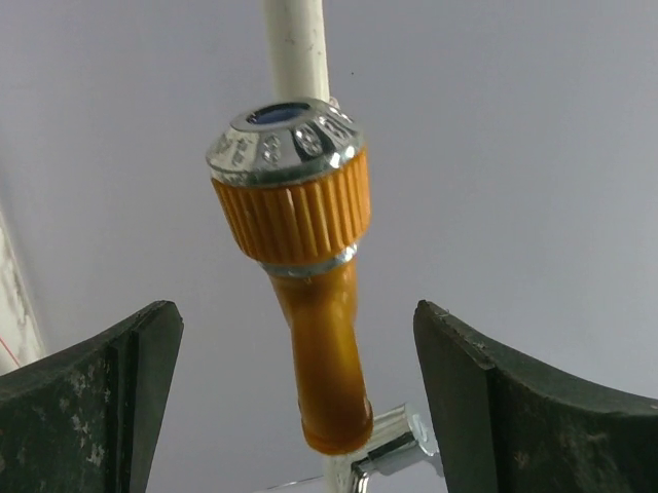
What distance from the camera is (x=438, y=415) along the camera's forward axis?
0.400ft

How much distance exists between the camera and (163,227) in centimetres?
61.1

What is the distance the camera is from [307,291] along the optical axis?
0.366 ft

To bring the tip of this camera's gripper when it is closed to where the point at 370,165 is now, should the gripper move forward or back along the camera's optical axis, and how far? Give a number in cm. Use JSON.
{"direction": "forward", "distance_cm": 47.6}

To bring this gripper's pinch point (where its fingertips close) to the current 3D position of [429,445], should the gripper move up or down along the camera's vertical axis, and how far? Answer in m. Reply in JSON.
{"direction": "down", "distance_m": 0.085}

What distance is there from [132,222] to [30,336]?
8.21 inches

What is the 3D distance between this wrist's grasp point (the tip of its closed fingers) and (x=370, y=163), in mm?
499

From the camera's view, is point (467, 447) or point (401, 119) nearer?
point (467, 447)

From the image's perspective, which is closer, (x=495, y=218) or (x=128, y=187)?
(x=128, y=187)

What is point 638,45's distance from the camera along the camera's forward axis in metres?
0.62

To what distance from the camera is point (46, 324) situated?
0.62 m

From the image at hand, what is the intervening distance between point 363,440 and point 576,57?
26.48 inches

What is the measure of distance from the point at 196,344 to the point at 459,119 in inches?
19.50

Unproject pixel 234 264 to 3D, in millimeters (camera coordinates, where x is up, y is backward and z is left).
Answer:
(-26, -634, 135)

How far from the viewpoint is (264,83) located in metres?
0.58

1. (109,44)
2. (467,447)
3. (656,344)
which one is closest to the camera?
(467,447)

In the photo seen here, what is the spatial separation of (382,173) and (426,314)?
0.51 m

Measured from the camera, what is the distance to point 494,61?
609 millimetres

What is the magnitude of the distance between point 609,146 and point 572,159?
56 millimetres

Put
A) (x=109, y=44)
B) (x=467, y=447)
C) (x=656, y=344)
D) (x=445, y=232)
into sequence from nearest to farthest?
1. (x=467, y=447)
2. (x=109, y=44)
3. (x=445, y=232)
4. (x=656, y=344)

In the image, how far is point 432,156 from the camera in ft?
2.07

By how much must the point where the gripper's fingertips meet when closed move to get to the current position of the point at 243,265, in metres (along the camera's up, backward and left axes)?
(-0.007, -0.488, 0.112)

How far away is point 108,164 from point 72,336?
0.841ft

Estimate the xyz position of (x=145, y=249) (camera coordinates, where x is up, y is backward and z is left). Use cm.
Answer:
(-0.4, -61.4, 25.8)

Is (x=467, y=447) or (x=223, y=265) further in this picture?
(x=223, y=265)

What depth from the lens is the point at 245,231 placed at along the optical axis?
104 mm

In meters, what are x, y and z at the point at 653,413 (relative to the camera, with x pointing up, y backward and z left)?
(-0.017, -0.045, -0.032)
